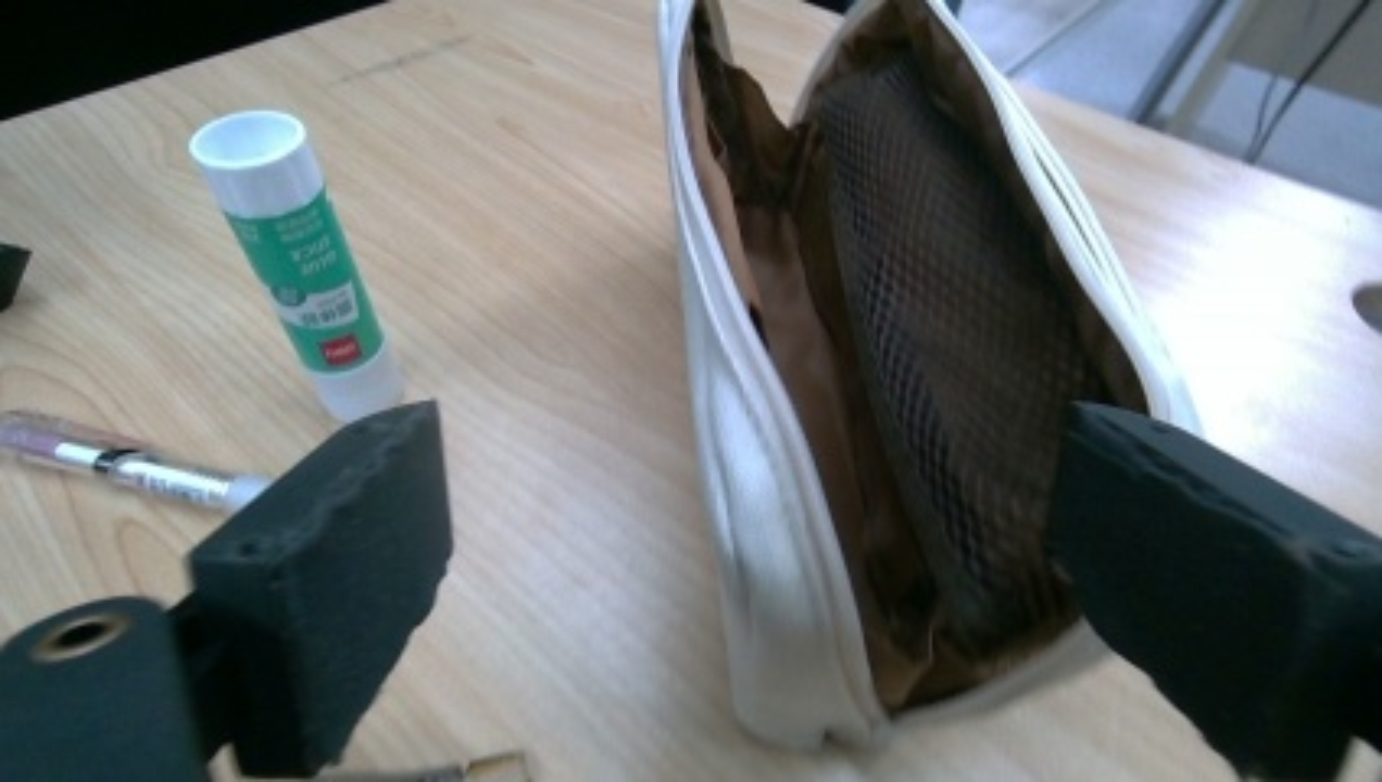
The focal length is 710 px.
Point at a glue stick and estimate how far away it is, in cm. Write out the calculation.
Position in the image: (252, 151)
Edge pixels: (263, 283), (344, 240)
Apparent size = √((344 − 263)² + (283 − 240)²) = 92 px
Physical size ≈ 2.3 cm
Distance = focal length × physical size / apparent size = 710 × 2.3 / 92 = 17.7 cm
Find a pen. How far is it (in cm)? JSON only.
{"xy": [50, 441], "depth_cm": 21.2}
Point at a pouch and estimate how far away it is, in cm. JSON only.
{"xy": [914, 311], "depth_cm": 17.0}
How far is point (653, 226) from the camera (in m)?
0.306
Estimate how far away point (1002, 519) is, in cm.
13.1
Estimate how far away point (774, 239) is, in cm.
28.0
